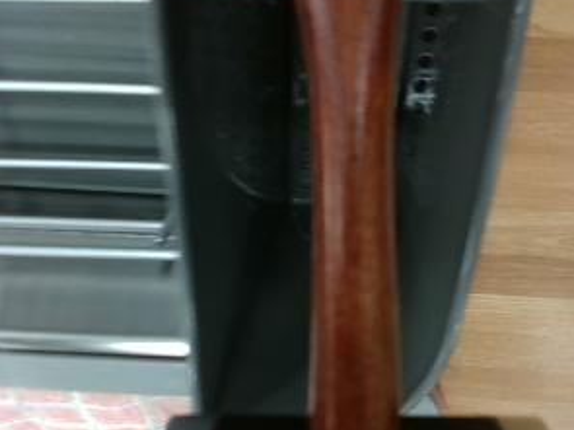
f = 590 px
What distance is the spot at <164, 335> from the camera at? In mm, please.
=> 176 mm
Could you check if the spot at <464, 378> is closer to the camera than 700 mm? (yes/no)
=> yes
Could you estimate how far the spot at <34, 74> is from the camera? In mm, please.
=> 226 mm
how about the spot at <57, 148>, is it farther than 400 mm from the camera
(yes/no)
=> no
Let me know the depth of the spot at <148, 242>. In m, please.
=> 0.213 m
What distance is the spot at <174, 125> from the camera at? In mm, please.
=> 100 mm
